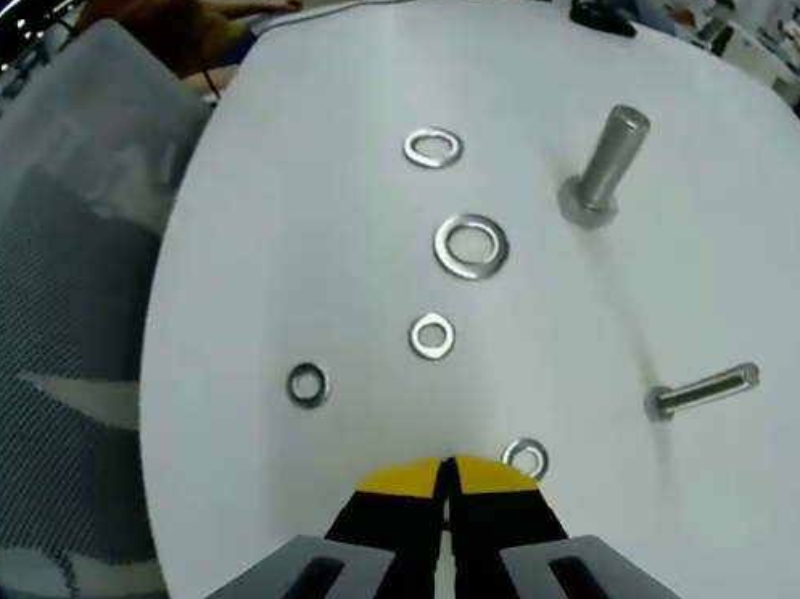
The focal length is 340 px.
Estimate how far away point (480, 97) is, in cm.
21.1
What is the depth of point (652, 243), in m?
0.161
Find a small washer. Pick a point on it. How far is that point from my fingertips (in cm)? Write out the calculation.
Where the fingertips would meet: at (438, 464), depth ≈ 12.5 cm
Small washer: at (433, 319), depth ≈ 14.4 cm
Ahead = object depth - fingertip depth = 14.4 - 12.5 = 1.9 cm
Right of the fingertips ≈ -0.2 cm
Down from the fingertips ≈ -5.7 cm
Distance = √(ahead² + right² + down²) = √(1.9² + (-0.2)² + (-5.7)²) = 6.0 cm
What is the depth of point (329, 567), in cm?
5.3
